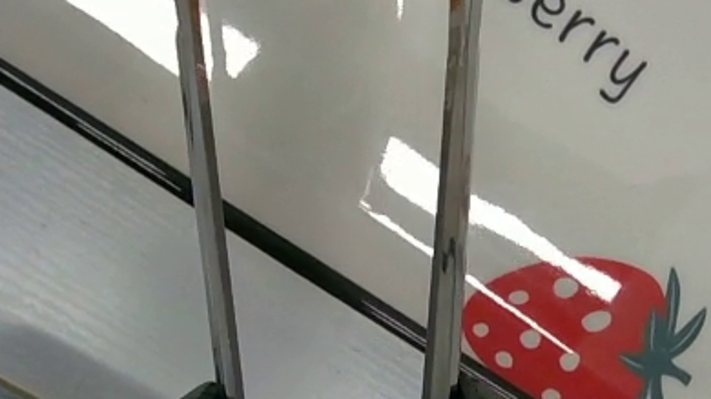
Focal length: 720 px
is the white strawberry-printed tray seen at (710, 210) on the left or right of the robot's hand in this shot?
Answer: right
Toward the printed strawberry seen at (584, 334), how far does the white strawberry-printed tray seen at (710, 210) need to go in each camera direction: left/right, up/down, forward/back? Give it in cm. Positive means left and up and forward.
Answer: [3.9, -4.0, 0.5]
